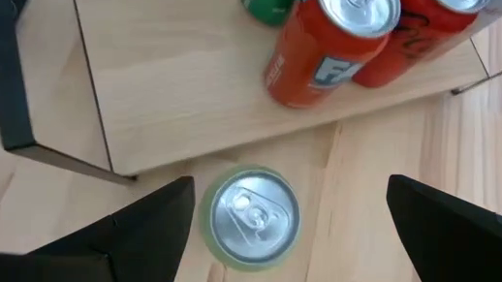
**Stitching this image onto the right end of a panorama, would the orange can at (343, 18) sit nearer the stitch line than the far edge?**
no

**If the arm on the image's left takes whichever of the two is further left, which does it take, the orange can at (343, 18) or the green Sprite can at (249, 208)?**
the green Sprite can

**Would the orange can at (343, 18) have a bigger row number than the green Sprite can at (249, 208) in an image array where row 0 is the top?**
no

